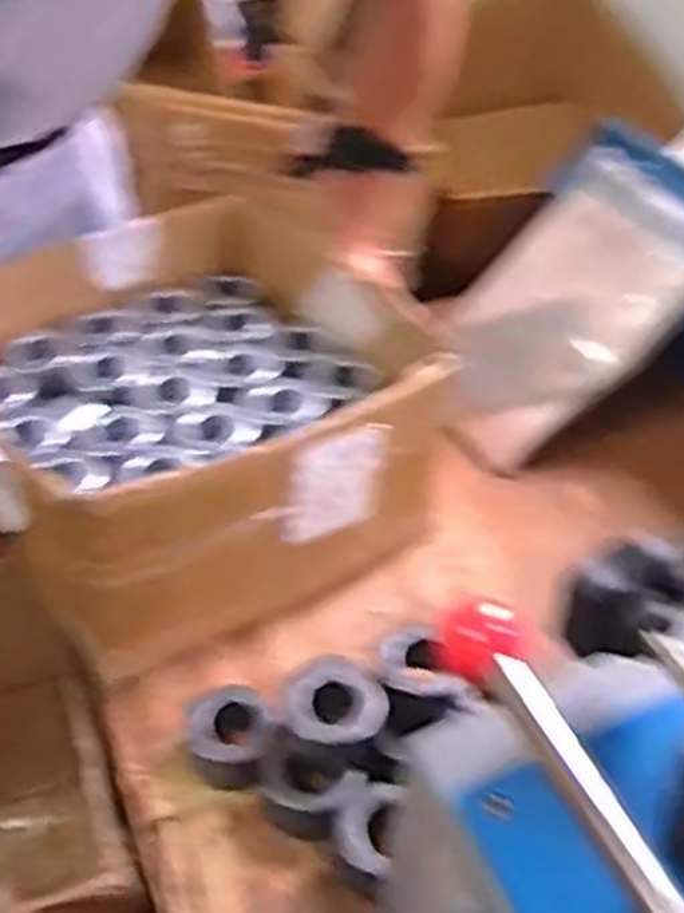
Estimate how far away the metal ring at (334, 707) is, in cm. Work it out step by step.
Opposite edges: (282, 702), (388, 702)
Real size ~ 6.8 cm
Size in pixels = 388 - 282 = 106 px
Focal length ~ 1000 px
Distance = focal length * real size / size in pixels = 1000 * 6.8 / 106 = 64.2 cm
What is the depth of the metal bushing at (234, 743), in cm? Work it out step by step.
Opposite edges: (231, 684), (231, 790)
Real size ~ 7.1 cm
Size in pixels = 790 - 684 = 106 px
Distance = focal length * real size / size in pixels = 1000 * 7.1 / 106 = 67.0 cm
